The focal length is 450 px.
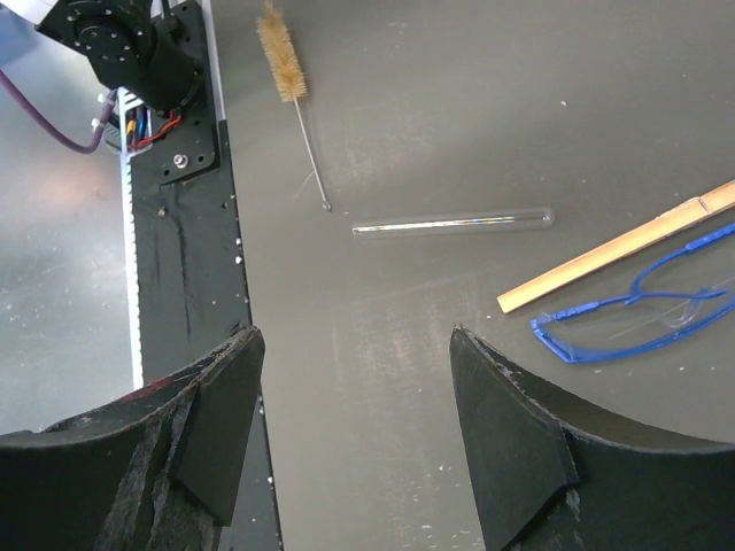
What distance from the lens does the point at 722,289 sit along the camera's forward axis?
11.00 inches

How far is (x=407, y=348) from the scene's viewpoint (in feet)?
1.11

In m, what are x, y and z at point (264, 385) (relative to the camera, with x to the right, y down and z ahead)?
(-0.085, 0.087, 0.370)

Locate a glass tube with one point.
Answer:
(454, 223)

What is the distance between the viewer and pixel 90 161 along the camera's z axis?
1.581 ft

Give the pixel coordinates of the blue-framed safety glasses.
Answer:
(637,321)

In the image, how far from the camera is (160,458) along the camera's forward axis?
7.3 centimetres

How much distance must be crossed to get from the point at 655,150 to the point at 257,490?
0.39 m

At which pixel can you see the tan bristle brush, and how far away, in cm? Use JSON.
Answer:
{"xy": [283, 63], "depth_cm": 40.2}

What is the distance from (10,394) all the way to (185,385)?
49.3cm

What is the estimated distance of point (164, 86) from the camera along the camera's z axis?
412 millimetres

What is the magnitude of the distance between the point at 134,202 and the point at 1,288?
192 mm

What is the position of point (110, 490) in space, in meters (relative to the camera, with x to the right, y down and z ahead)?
(-0.034, 0.028, 0.059)

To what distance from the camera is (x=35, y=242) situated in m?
0.48

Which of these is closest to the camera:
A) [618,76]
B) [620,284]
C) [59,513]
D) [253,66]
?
[59,513]

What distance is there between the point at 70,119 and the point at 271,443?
433 millimetres

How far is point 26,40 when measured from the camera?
55.9cm

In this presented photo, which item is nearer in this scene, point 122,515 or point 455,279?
point 122,515

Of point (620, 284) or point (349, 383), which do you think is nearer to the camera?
point (620, 284)

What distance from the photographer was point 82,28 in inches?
12.97

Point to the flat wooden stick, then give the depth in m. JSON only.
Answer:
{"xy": [614, 249], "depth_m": 0.291}
